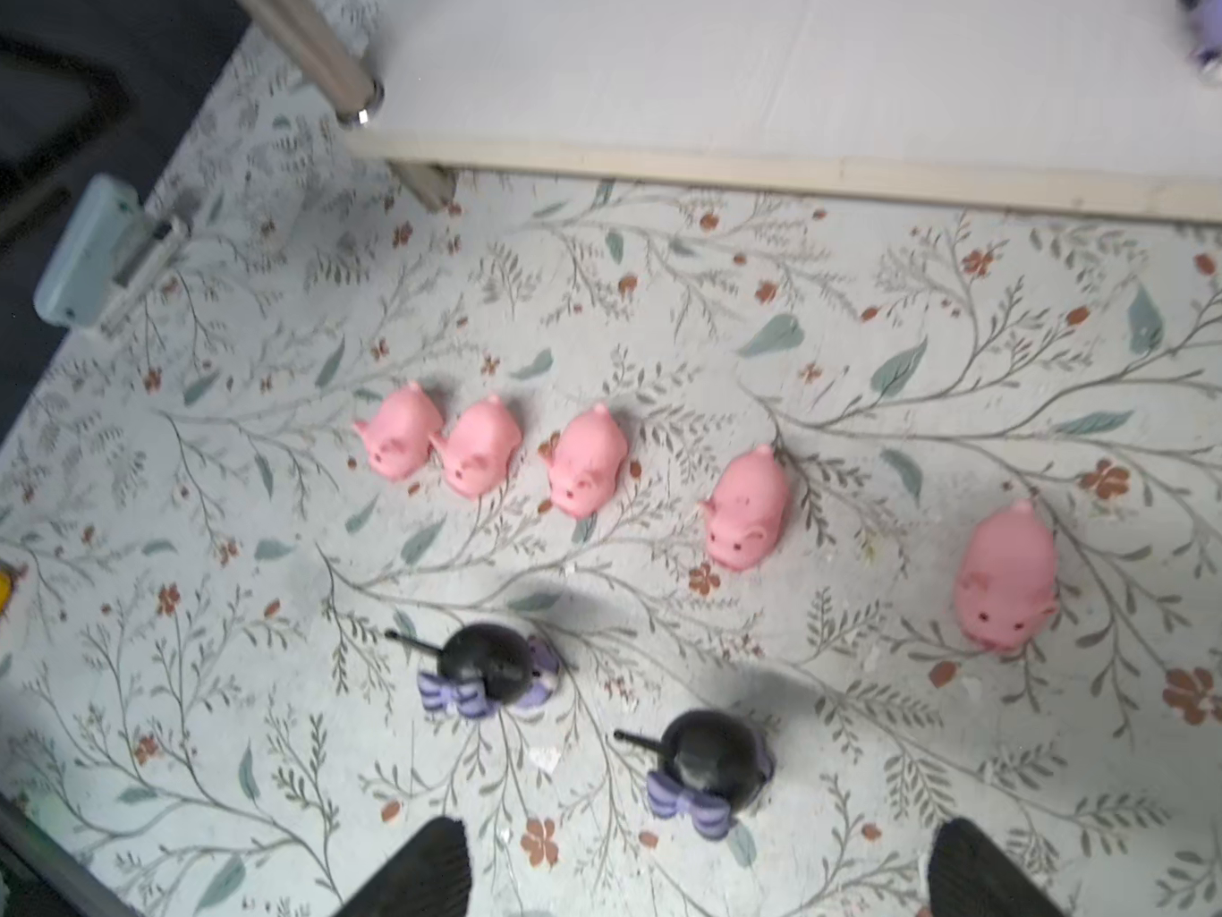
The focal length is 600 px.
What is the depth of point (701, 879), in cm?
23.1
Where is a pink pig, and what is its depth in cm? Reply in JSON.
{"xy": [1002, 600], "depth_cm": 20.7}
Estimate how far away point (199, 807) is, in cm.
30.6
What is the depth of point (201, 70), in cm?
56.7
